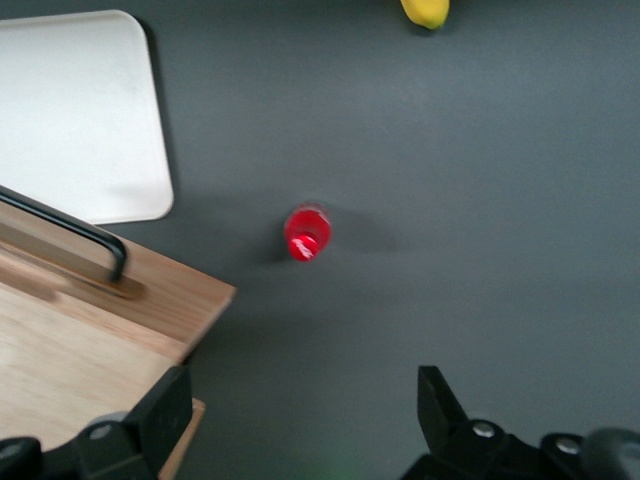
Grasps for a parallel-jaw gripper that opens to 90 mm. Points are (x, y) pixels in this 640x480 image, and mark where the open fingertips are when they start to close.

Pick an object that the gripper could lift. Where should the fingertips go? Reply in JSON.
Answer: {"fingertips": [[286, 216], [328, 260]]}

